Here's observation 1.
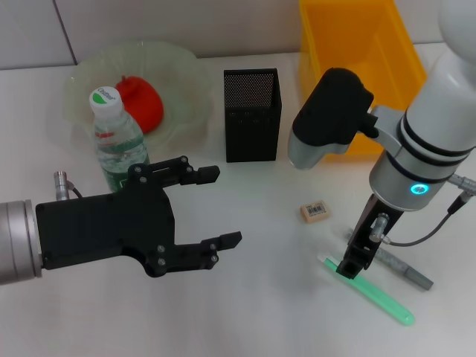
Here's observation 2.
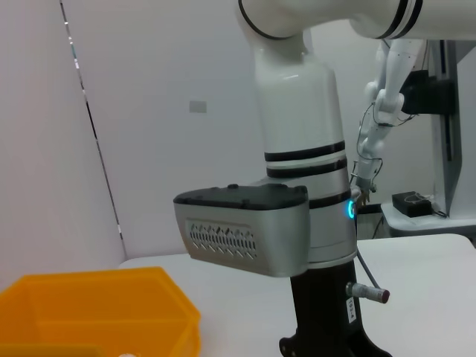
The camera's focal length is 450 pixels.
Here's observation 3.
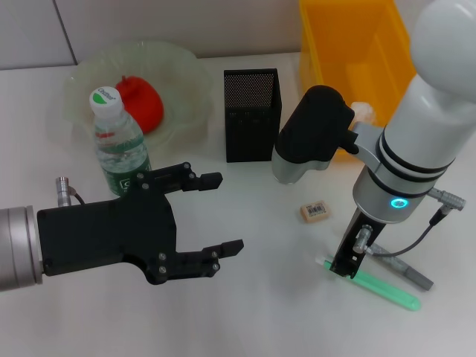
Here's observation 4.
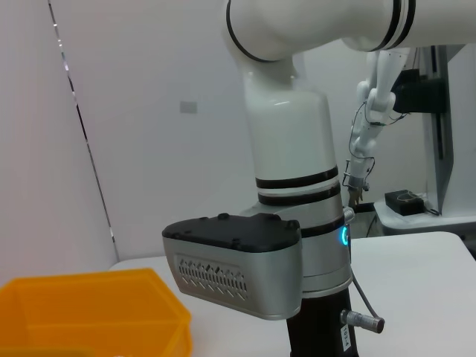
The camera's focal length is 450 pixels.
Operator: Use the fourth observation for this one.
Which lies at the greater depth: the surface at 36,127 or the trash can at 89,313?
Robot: surface at 36,127
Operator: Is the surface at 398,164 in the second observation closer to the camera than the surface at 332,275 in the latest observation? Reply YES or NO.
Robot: NO
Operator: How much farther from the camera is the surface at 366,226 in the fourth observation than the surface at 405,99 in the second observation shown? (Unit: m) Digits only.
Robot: 0.72
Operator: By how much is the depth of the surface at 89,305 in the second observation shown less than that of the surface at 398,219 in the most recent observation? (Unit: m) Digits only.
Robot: 1.49
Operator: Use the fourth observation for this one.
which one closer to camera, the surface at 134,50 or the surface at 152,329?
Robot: surface at 152,329
